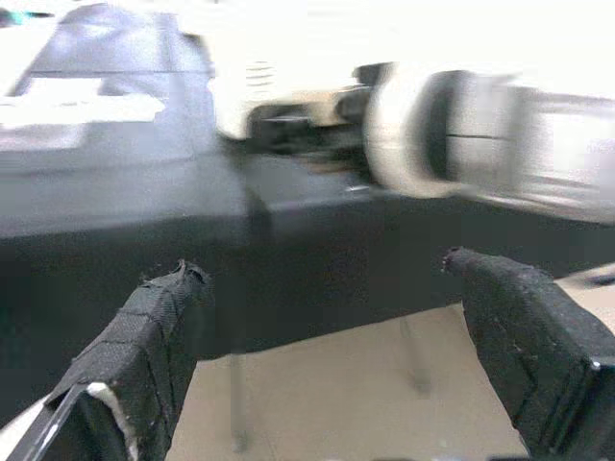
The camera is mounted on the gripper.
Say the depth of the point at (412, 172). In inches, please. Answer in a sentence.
In camera coordinates, the point at (412, 172) has a depth of 6.5 in.
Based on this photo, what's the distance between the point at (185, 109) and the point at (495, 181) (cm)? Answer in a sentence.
distance from the point at (185, 109) to the point at (495, 181) is roughly 31.7 cm
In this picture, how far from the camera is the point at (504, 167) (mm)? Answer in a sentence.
In camera coordinates, the point at (504, 167) has a depth of 135 mm.
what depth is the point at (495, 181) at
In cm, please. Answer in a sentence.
The point at (495, 181) appears at a camera distance of 14.0 cm.
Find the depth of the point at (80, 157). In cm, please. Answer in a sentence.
The range from the camera to the point at (80, 157) is 29.7 cm.
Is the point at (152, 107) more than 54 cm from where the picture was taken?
no
